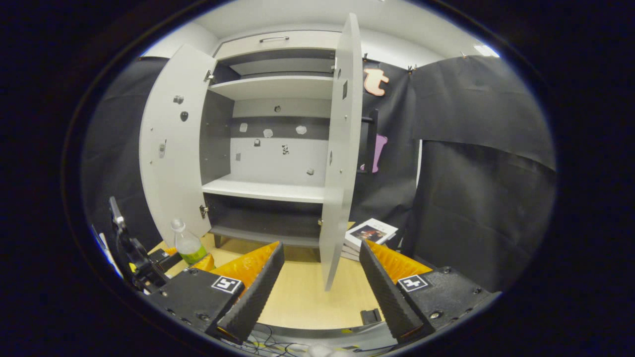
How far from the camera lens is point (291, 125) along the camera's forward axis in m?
0.704

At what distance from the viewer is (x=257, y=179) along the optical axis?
81.2cm

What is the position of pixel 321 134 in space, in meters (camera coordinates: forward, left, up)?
(0.717, -0.043, 0.316)

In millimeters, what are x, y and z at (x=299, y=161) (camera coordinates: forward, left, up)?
(770, 58, 177)

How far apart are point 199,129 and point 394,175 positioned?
1187 mm

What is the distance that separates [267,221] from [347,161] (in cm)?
64.7

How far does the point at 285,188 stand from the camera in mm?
609

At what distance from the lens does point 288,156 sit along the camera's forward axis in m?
0.763

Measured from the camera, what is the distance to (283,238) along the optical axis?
2.158ft

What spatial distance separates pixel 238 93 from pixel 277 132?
289 millimetres

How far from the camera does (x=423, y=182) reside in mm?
912

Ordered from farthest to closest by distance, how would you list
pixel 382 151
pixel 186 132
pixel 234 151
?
pixel 382 151 > pixel 234 151 > pixel 186 132

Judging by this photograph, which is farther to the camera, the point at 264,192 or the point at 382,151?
the point at 382,151

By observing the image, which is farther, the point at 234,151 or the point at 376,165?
the point at 376,165

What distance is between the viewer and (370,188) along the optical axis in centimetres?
111.6

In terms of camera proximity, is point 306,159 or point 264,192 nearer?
point 264,192

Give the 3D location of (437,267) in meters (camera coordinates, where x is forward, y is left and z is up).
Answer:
(0.717, -0.812, -0.540)

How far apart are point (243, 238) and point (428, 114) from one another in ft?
4.231

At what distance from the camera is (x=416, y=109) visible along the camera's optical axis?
32.45 inches

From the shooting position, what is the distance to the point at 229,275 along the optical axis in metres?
0.081

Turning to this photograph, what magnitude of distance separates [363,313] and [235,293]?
558 millimetres

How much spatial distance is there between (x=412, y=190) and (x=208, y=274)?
1303mm

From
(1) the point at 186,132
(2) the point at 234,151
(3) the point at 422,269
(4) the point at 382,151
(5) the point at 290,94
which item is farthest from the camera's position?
(4) the point at 382,151
